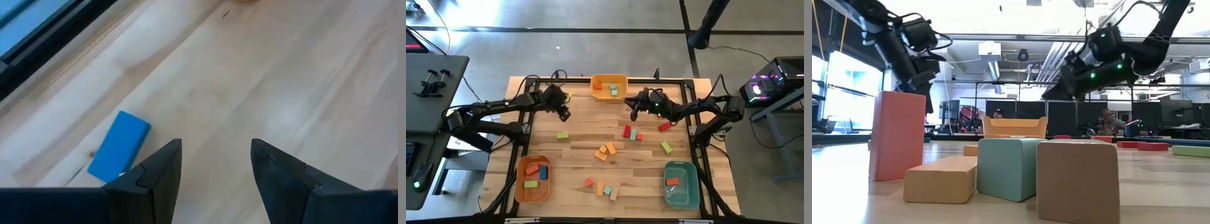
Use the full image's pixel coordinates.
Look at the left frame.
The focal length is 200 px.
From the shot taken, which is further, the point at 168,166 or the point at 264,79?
the point at 264,79

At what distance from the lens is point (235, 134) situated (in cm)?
19.0

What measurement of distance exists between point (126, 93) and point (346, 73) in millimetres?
221

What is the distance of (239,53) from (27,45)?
0.719ft

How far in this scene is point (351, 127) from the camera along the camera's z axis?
0.186 m

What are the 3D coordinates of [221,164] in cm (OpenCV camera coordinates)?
(1.9, 4.6, 18.4)

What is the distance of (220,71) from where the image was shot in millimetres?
205

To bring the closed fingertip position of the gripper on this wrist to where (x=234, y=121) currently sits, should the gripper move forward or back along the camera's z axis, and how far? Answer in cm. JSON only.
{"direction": "forward", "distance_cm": 8.3}

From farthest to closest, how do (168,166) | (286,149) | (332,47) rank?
(332,47)
(286,149)
(168,166)

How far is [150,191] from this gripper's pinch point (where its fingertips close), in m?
0.058

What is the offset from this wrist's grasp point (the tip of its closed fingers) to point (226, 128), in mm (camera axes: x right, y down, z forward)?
(15, -5, 82)

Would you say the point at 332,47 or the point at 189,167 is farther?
the point at 332,47

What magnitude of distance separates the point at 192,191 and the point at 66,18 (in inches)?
8.76

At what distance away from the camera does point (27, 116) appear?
203mm

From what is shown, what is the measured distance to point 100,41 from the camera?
220 mm

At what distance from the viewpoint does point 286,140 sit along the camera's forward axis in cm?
18.6

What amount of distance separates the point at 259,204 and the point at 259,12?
0.195 m

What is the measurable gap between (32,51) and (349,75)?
324 mm

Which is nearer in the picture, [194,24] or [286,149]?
[286,149]

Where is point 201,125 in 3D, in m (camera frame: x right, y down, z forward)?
(0.001, 0.012, 0.193)

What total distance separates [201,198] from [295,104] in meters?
0.124

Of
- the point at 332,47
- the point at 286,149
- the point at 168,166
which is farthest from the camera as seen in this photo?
the point at 332,47

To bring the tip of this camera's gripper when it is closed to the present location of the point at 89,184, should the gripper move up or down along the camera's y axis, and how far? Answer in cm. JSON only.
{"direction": "down", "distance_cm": 4.6}

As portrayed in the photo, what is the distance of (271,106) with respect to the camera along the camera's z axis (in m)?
0.194

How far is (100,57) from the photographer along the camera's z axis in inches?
8.46

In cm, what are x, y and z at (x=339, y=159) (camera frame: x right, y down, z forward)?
(12.5, 4.1, 18.0)

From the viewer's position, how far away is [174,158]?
8.3 centimetres
